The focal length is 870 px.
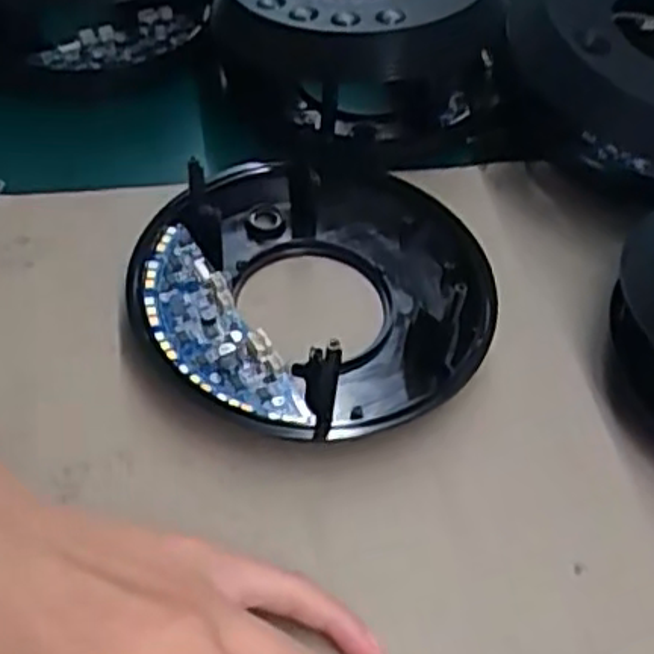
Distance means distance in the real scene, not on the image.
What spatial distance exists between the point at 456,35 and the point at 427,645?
0.794 feet

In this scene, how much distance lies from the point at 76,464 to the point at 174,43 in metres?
0.224

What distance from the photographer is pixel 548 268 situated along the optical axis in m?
0.354

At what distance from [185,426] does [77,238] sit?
0.097m

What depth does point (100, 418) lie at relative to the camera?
0.288 metres

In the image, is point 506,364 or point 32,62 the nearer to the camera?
point 506,364

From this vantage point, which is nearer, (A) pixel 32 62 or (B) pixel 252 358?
(B) pixel 252 358

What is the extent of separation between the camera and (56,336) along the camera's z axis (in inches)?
12.11

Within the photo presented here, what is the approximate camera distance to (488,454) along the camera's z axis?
28.9cm

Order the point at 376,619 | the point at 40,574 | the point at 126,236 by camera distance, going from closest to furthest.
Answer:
the point at 40,574, the point at 376,619, the point at 126,236

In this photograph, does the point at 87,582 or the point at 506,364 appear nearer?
the point at 87,582

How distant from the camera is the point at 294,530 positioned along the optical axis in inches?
10.73

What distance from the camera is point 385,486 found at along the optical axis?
28.1 cm

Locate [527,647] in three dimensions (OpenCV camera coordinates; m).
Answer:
(0.059, 0.094, 0.256)

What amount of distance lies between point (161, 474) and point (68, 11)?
0.227m

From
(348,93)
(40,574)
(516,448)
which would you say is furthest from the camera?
(348,93)

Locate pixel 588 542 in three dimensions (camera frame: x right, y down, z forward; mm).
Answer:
(83, 69, 277)

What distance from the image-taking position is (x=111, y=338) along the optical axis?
30.8 centimetres

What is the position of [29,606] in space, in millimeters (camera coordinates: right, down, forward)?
(-71, 67, 206)

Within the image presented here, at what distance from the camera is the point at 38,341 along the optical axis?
1.005 feet

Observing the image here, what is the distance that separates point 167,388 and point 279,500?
2.13 inches

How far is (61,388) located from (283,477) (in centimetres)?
8.3

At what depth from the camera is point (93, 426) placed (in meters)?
0.287
